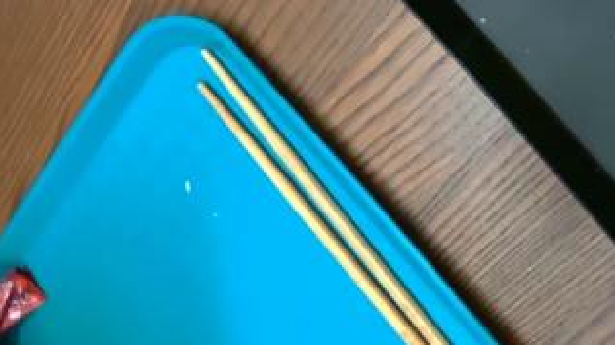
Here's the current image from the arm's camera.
**Question:** Am I right that pixel column 67, row 234 is closer to the camera than pixel column 389, row 182, or not? (Y/N)
**Answer:** N.

**Question:** What's the camera's distance to pixel column 108, row 76?
**Answer:** Pixel column 108, row 76 lies at roughly 0.365 meters from the camera.

**Question:** Camera distance of pixel column 545, row 2?
**Answer:** Pixel column 545, row 2 sits 0.274 meters from the camera.

**Question:** what depth is pixel column 186, row 277 at
**Answer:** The camera is separated from pixel column 186, row 277 by 0.378 meters.

